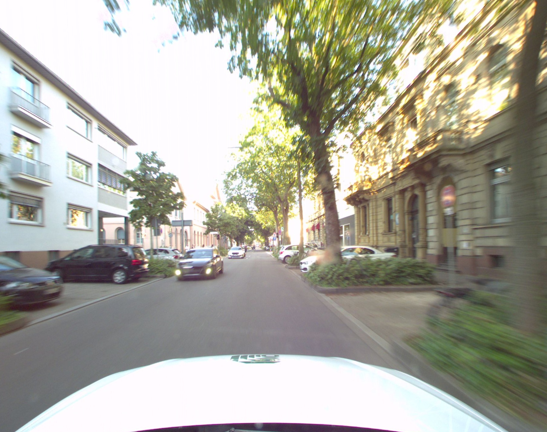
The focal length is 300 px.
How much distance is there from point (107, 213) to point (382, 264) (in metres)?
20.4

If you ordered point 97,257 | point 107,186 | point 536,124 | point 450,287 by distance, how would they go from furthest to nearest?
point 107,186 > point 97,257 > point 450,287 > point 536,124

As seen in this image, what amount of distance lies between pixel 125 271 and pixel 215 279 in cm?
380

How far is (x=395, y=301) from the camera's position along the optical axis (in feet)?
24.5

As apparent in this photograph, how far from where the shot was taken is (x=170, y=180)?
16220mm

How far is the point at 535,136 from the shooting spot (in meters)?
3.43

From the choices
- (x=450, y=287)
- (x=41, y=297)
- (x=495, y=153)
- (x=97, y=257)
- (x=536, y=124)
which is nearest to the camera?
(x=536, y=124)

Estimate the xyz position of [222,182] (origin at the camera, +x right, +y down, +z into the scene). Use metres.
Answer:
(-5.46, -3.36, 31.32)

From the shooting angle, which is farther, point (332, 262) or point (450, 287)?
point (332, 262)

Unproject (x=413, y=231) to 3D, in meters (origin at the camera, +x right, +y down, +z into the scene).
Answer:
(7.75, 0.91, 17.28)

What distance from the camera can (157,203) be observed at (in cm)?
1577

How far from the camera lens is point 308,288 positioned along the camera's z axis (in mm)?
10107

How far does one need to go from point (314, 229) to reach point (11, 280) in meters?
40.2

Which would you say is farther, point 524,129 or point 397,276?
point 397,276

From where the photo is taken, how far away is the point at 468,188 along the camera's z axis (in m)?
12.3

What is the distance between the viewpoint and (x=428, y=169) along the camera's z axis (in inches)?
578

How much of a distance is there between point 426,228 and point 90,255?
16.3m

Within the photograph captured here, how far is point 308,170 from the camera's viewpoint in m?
11.4

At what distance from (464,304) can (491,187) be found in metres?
9.90

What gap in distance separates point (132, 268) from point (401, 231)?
14354 mm

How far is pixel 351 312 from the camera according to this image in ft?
21.5

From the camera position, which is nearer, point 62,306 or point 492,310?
point 492,310

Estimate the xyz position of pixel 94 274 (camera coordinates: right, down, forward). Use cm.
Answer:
(-750, 244, 1178)
